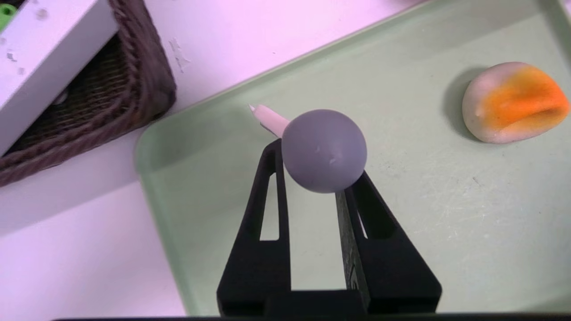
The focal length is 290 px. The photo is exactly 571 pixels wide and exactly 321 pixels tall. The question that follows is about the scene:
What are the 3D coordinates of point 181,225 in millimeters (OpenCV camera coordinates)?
(-97, 59, 267)

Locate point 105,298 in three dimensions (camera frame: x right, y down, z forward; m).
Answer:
(-0.174, 0.132, 0.276)

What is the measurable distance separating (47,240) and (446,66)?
414mm

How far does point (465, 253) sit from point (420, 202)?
5.4 cm

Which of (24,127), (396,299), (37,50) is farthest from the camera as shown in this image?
(24,127)

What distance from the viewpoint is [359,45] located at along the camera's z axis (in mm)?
255

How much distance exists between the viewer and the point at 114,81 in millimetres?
271

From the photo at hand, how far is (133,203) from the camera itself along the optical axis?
27.8 centimetres

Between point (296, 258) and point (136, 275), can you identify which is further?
point (136, 275)

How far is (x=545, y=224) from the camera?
0.226m

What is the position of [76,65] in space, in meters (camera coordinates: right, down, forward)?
(-0.172, -0.080, 0.235)

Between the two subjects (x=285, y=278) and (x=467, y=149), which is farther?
(x=467, y=149)

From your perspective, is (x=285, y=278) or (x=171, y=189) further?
(x=171, y=189)

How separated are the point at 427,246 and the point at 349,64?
0.169 meters

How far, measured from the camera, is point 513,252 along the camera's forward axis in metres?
0.228

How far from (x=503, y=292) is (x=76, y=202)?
393mm

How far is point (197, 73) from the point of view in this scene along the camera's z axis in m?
0.275

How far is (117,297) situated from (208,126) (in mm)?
186

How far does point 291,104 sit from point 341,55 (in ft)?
0.207

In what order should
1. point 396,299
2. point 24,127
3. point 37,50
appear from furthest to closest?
point 24,127
point 37,50
point 396,299

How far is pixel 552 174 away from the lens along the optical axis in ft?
0.746

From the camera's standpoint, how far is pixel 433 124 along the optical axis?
0.242 metres

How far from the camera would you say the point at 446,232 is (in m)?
0.235
